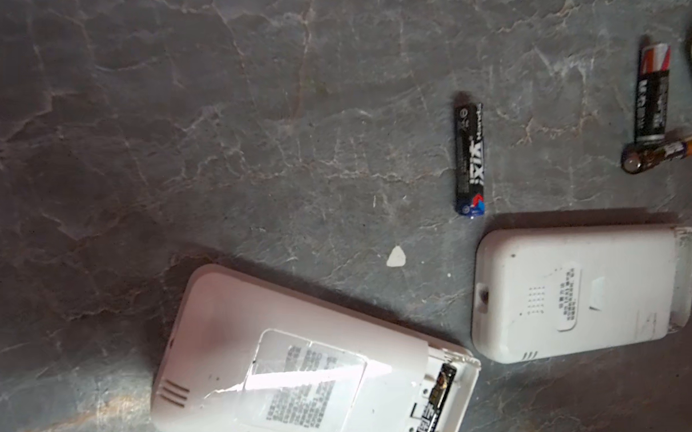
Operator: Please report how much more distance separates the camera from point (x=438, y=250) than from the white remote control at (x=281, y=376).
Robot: roughly 0.045 m
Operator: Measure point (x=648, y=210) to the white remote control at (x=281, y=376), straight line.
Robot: roughly 0.210 m
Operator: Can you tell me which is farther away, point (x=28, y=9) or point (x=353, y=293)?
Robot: point (x=353, y=293)
